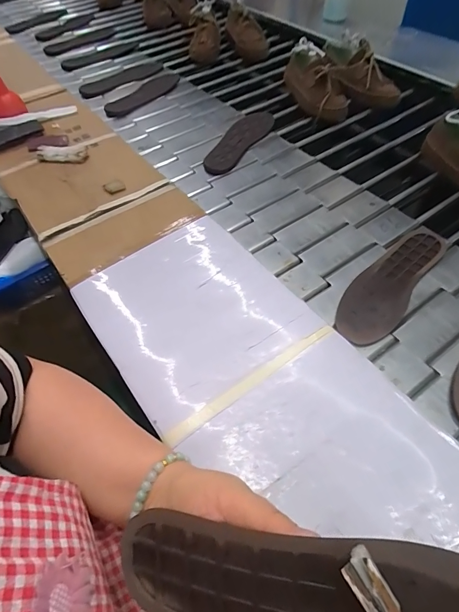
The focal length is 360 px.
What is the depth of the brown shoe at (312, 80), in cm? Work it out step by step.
Edge pixels: (300, 39), (341, 121)
True size across the line of sight ≈ 22.7 cm
Size in pixels = sqrt((341 - 300)^2 + (121 - 39)^2) = 92 px
Depth = focal length * true size / size in pixels = 360 * 22.7 / 92 = 88.8 cm
